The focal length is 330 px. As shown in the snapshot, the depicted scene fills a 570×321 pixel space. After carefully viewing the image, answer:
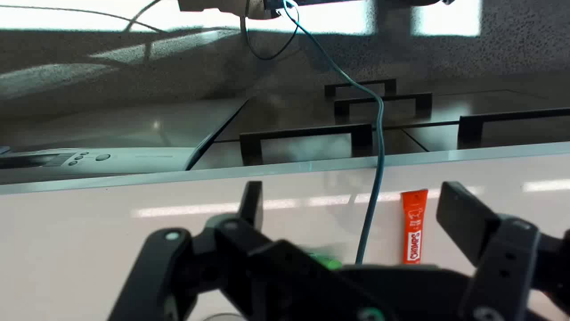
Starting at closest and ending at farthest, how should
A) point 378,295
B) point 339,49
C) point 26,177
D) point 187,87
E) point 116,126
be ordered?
point 378,295 < point 26,177 < point 116,126 < point 339,49 < point 187,87

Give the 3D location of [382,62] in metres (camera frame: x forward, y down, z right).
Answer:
(1.185, -0.359, 0.344)

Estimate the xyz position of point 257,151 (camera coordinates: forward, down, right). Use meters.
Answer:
(0.551, -0.017, -0.052)

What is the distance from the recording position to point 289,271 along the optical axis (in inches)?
3.35

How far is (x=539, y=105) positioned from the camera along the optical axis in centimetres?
63.2

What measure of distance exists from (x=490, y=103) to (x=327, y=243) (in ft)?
1.680

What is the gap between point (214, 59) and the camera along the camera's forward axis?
1222mm

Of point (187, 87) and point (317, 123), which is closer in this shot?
point (317, 123)

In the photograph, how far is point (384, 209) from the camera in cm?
44.6

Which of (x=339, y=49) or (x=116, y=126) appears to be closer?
(x=116, y=126)

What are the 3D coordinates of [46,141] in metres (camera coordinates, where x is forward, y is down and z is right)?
(0.734, -0.044, -0.541)

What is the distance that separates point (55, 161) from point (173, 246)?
59.1cm

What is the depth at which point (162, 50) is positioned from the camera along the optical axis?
47.92 inches

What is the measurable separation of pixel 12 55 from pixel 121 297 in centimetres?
160.5

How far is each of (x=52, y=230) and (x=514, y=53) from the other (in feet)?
4.638

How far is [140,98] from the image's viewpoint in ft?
4.219

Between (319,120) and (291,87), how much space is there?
2.062 ft

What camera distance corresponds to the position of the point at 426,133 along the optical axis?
56.0 centimetres

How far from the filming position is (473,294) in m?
0.074

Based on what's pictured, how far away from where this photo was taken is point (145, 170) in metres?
0.502

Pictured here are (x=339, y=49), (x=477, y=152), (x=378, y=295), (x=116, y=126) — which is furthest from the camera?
(x=339, y=49)

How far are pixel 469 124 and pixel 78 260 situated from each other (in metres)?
0.645

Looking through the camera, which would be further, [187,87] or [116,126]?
[187,87]
